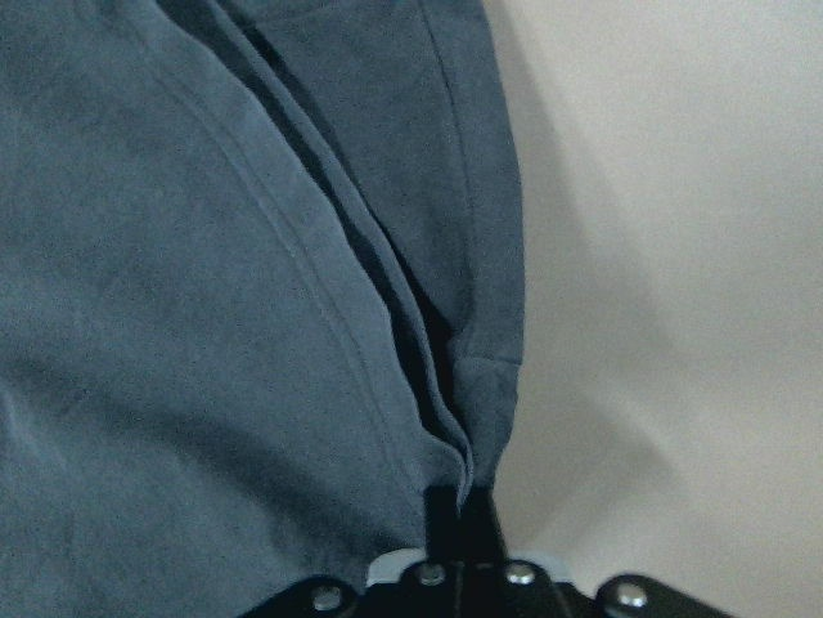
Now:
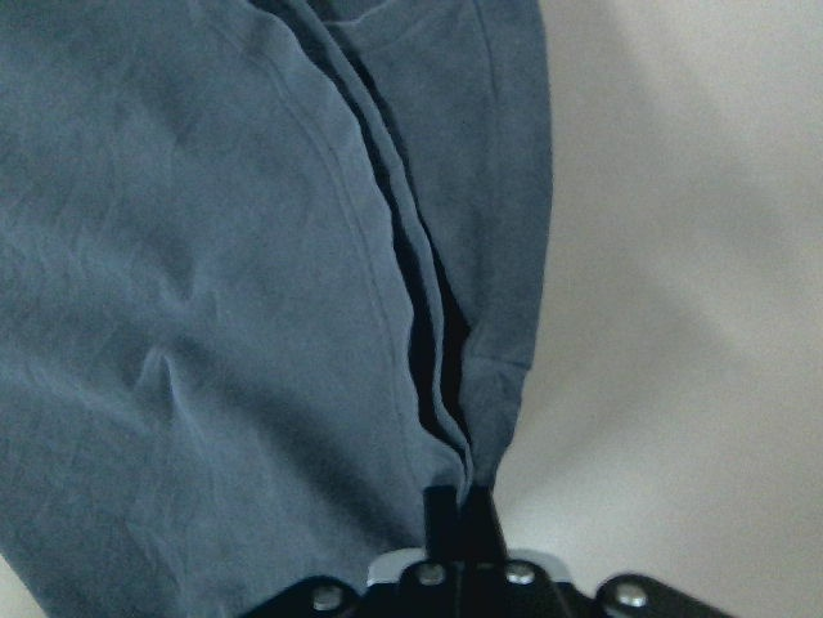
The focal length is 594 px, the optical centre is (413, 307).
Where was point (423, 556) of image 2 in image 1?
on the gripper
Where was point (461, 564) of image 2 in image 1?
on the gripper
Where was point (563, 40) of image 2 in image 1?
[506, 32]
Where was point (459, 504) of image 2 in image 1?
on the gripper
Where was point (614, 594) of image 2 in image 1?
on the gripper
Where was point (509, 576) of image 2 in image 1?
on the gripper
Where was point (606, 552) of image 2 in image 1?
out of view
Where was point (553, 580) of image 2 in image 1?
on the gripper
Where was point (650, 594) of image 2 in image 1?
on the gripper
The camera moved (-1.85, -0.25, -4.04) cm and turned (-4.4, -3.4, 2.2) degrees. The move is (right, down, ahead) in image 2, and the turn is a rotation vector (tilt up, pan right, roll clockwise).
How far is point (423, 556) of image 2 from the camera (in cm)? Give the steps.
Same point in image 1: it moves with the camera, so can't triangulate
Depth ≈ 11.7 cm
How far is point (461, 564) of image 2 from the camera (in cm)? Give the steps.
Same point in image 1: it moves with the camera, so can't triangulate
Depth ≈ 11.0 cm
